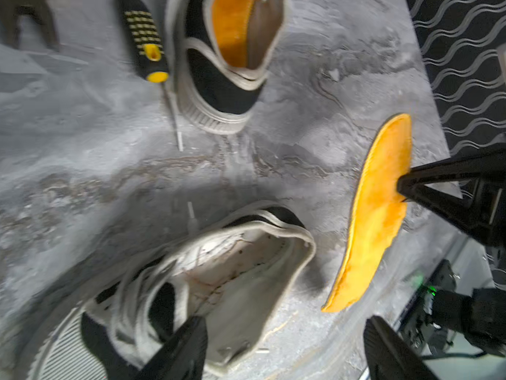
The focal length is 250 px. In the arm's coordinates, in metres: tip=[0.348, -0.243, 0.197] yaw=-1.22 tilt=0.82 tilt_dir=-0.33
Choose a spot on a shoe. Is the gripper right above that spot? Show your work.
Shoe: pixel (223, 276)
Going straight down, the gripper lands at: (189, 270)
Gap right in the image ≈ 0.033 m
Gap up in the image ≈ -0.008 m
Image right, in the arm's axes = (cos(yaw), sin(yaw)) = (cos(-1.22), sin(-1.22)) = (0.344, -0.939)
Image up, in the arm's axes = (-sin(yaw), cos(yaw)) = (0.939, 0.344)
Move = gap right × image right + gap up × image up = 0.033 × (0.344, -0.939) + (-0.008) × (0.939, 0.344) = (0.004, -0.034) m
Target = tip + move = (0.348, -0.243) + (0.004, -0.034) = (0.352, -0.277) m
Distance to move = √(0.004² + (-0.034)²) = 0.034 m
Lined up (within 0.02 m)? 0.034 ≥ 0.02, so no
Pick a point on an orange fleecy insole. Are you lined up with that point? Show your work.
Orange fleecy insole: pixel (379, 207)
Going straight down, the gripper lands at: (189, 270)
Gap right in the image ≈ 0.148 m
Gap up in the image ≈ 0.055 m
Image right, in the arm's axes = (cos(yaw), sin(yaw)) = (cos(-1.22), sin(-1.22)) = (0.344, -0.939)
Image up, in the arm's axes = (-sin(yaw), cos(yaw)) = (0.939, 0.344)
Move = gap right × image right + gap up × image up = 0.148 × (0.344, -0.939) + 0.055 × (0.939, 0.344) = (0.103, -0.120) m
Target = tip + move = (0.348, -0.243) + (0.103, -0.120) = (0.451, -0.363) m
Distance to move = √(0.103² + (-0.120)²) = 0.158 m
Lined up (within 0.02 m)? 0.158 ≥ 0.02, so no
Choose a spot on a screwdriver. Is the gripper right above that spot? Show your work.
Screwdriver: pixel (147, 50)
Going straight down, the gripper lands at: (189, 270)
Gap right in the image ≈ -0.047 m
Gap up in the image ≈ 0.181 m
Image right, in the arm's axes = (cos(yaw), sin(yaw)) = (cos(-1.22), sin(-1.22)) = (0.344, -0.939)
Image up, in the arm's axes = (-sin(yaw), cos(yaw)) = (0.939, 0.344)
Move = gap right × image right + gap up × image up = -0.047 × (0.344, -0.939) + 0.181 × (0.939, 0.344) = (0.154, 0.106) m
Target = tip + move = (0.348, -0.243) + (0.154, 0.106) = (0.502, -0.137) m
Distance to move = √(0.154² + 0.106²) = 0.187 m
Lined up (within 0.02 m)? 0.187 ≥ 0.02, so no
